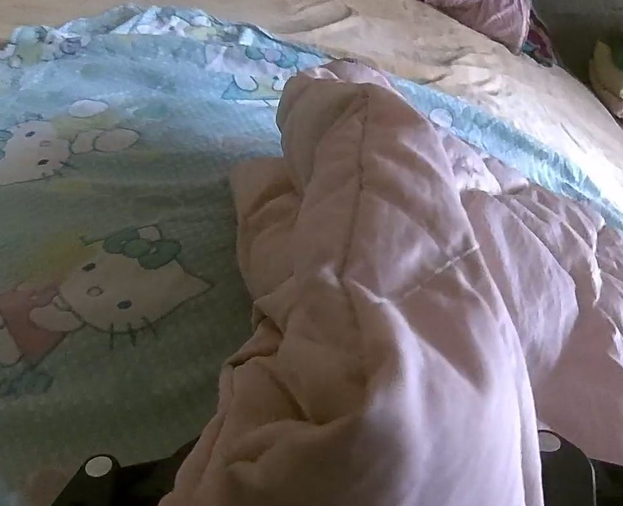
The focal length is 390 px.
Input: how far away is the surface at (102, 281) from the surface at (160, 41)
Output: Approximately 27.2cm.
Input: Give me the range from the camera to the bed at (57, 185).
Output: Approximately 21.7cm.
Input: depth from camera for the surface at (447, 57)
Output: Approximately 67.3cm.
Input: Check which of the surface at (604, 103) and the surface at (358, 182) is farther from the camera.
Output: The surface at (604, 103).
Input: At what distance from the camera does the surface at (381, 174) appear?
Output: Approximately 8.6cm.
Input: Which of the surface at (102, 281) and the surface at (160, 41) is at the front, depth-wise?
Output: The surface at (102, 281).
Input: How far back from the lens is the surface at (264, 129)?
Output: Approximately 30.9cm.
